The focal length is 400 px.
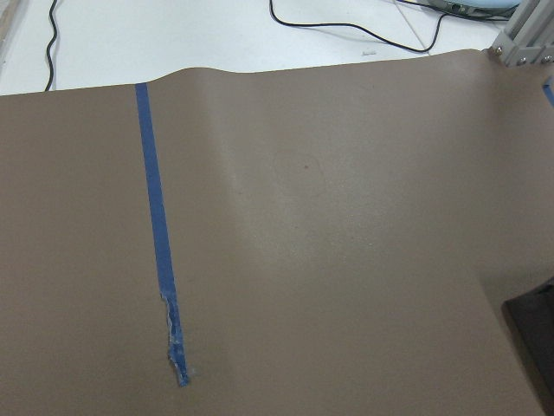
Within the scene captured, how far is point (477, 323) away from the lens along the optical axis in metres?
0.28

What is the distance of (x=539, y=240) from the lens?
0.32 metres

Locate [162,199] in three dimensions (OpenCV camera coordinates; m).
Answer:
(-0.086, -0.008, 0.301)

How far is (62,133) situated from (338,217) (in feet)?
0.75

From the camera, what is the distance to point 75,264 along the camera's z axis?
26.9 centimetres

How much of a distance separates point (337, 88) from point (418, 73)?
0.304 feet

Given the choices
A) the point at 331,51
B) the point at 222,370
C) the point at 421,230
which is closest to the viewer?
the point at 222,370

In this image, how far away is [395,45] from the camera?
60.5cm

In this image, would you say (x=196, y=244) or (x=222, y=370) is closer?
(x=222, y=370)

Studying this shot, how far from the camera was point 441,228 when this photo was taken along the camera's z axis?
0.31m

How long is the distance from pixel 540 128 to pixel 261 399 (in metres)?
0.35

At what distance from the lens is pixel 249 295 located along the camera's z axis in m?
0.27

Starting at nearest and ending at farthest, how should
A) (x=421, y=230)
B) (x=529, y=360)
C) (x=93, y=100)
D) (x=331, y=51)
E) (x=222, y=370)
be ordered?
(x=222, y=370), (x=529, y=360), (x=421, y=230), (x=93, y=100), (x=331, y=51)

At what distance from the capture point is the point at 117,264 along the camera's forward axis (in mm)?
272

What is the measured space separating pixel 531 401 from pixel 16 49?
64.6 centimetres

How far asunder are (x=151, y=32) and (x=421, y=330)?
51.5 cm

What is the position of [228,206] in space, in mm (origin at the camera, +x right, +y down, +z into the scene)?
(-37, -3, 304)

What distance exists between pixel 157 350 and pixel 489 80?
40.1 centimetres

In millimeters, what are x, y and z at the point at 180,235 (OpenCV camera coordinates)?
(-69, 18, 288)

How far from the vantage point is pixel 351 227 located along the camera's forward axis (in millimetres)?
306

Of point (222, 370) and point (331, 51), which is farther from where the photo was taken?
point (331, 51)

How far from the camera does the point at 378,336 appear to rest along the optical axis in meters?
0.27
